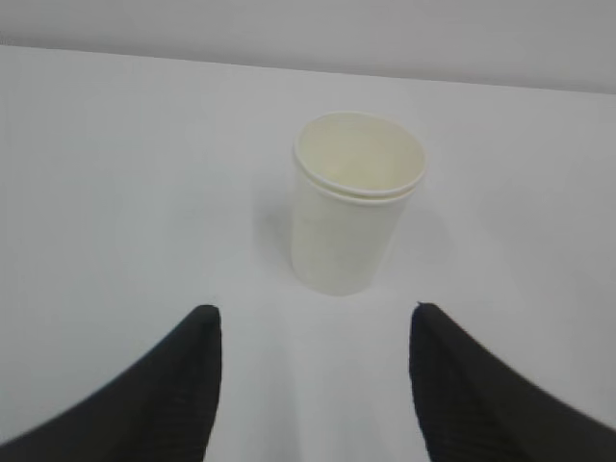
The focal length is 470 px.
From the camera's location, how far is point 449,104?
0.47m

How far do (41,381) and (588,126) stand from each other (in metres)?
0.51

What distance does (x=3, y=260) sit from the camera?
0.26 metres

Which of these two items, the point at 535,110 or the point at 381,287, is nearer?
the point at 381,287

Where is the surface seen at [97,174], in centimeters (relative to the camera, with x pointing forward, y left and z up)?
(32.5, 14.4, 2.8)

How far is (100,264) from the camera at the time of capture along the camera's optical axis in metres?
0.27

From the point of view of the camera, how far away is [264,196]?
1.088 ft

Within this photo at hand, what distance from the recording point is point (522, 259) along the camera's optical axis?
31.8cm

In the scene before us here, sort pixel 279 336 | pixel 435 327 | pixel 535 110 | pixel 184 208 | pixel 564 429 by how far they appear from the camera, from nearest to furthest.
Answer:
1. pixel 564 429
2. pixel 435 327
3. pixel 279 336
4. pixel 184 208
5. pixel 535 110

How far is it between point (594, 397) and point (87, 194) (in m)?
0.32

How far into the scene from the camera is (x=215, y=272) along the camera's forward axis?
274 millimetres

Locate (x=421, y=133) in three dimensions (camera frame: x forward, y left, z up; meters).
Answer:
(0.425, -0.101, 0.074)

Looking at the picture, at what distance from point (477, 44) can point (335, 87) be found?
16.6cm

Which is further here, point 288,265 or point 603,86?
point 603,86

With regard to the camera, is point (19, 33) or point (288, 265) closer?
point (288, 265)

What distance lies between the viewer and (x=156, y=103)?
0.40 m

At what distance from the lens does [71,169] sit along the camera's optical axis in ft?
1.07

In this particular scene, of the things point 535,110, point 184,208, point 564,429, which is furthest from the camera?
point 535,110

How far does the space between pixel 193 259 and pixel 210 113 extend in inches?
6.68

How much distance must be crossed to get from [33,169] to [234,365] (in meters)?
0.20

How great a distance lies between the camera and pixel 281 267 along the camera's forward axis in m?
0.28

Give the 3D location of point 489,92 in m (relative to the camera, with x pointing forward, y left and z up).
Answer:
(0.507, -0.193, 0.131)

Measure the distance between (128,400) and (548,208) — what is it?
36.2 centimetres
